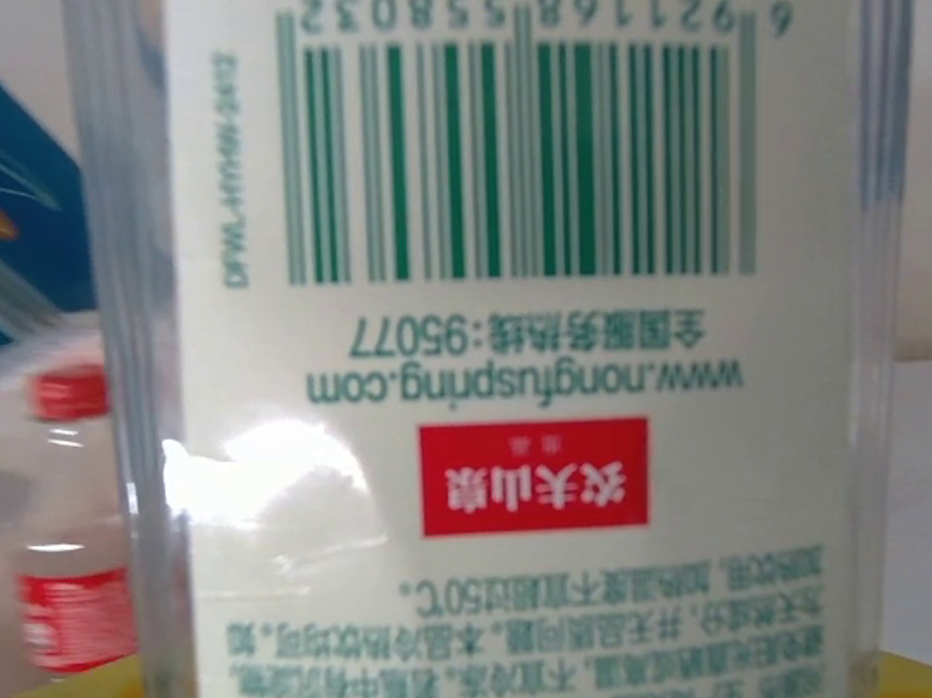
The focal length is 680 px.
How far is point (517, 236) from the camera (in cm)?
4.7
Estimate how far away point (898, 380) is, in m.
0.46
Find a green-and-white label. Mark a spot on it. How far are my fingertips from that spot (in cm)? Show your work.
Where the fingertips would meet: at (536, 642), depth ≈ 9.4 cm
Green-and-white label: at (509, 461), depth ≈ 4.7 cm
Ahead = object depth - fingertip depth = 4.7 - 9.4 = -4.7 cm
Right of the fingertips ≈ -0.3 cm
Down from the fingertips ≈ -2.9 cm
Total distance = √(ahead² + right² + down²) = √((-4.7)² + (-0.3)² + (-2.9)²) = 5.5 cm
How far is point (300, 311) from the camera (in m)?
0.05
